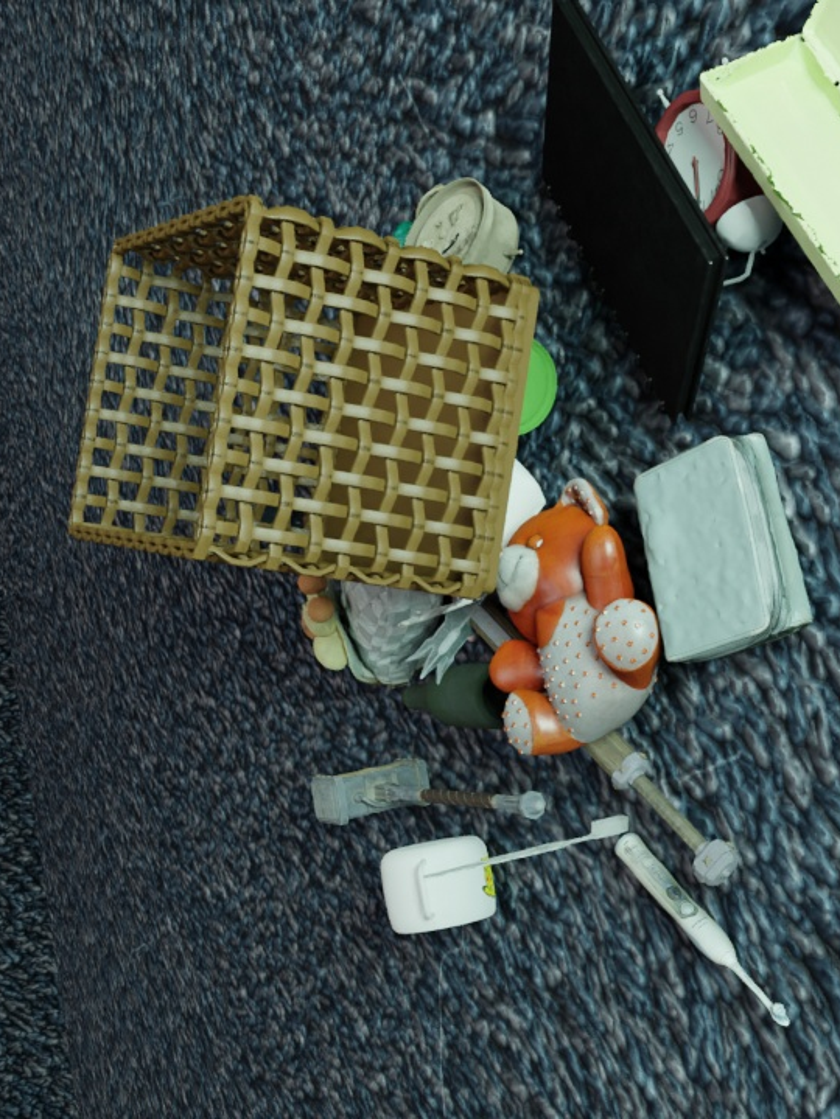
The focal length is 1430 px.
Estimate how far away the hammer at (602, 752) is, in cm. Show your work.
Opposite edges: (475, 622), (730, 877)
Real size across the line of sight: about 26.3 cm
Size in pixels = sqrt((730 - 475)^2 + (877 - 622)^2) = 361 px
Distance from the camera = focal length * real size / size in pixels = 1430 * 26.3 / 361 = 104.2 cm
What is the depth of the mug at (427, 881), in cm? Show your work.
Opposite edges: (382, 895), (493, 874)
Real size across the line of sight: about 9.6 cm
Size in pixels = sqrt((493 - 382)^2 + (895 - 874)^2) = 113 px
Distance from the camera = focal length * real size / size in pixels = 1430 * 9.6 / 113 = 121.5 cm
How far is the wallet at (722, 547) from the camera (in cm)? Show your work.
Opposite edges: (690, 448), (743, 650)
Real size across the line of sight: about 13.0 cm
Size in pixels = sqrt((743 - 690)^2 + (650 - 448)^2) = 209 px
Distance from the camera = focal length * real size / size in pixels = 1430 * 13.0 / 209 = 88.9 cm
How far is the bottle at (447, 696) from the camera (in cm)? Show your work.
Opposite edges: (403, 690), (506, 698)
Real size across the line of sight: about 8.7 cm
Size in pixels = sqrt((506 - 403)^2 + (698 - 690)^2) = 103 px
Distance from the camera = focal length * real size / size in pixels = 1430 * 8.7 / 103 = 120.8 cm
